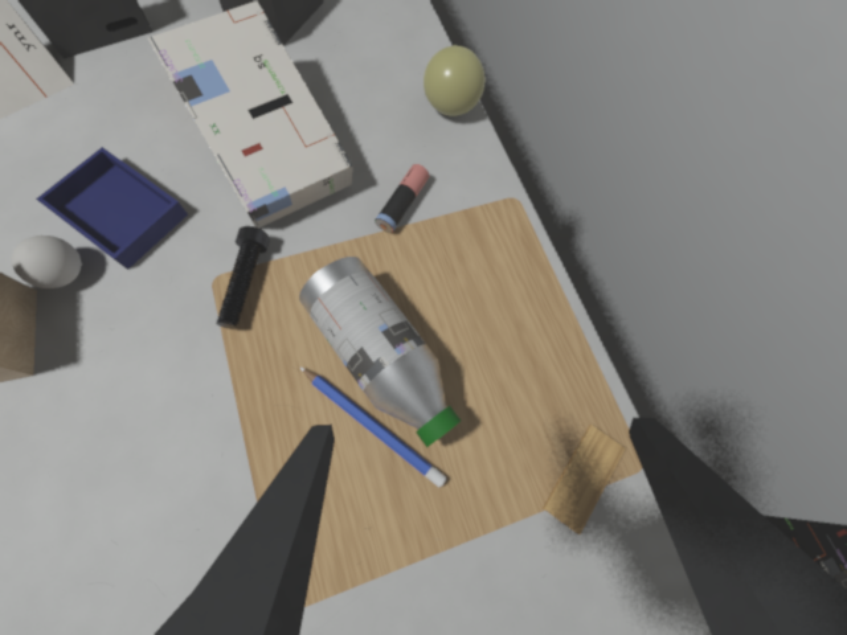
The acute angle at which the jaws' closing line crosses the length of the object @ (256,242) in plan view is 81°.
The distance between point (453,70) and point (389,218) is 142 millimeters.
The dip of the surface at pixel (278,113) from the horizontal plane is 13°.
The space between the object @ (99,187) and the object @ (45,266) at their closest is 11 millimeters.
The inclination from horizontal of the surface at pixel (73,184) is 88°.
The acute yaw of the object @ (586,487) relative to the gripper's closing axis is 53°.
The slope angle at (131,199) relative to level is 0°.
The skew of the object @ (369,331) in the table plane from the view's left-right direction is 53°.
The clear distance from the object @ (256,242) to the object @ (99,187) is 55 millimeters.
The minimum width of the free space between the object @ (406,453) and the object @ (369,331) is 12 millimeters.
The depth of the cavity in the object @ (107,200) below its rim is 16 millimeters.
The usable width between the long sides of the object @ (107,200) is 59 millimeters.
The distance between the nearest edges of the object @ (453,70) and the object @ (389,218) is 63 millimeters.
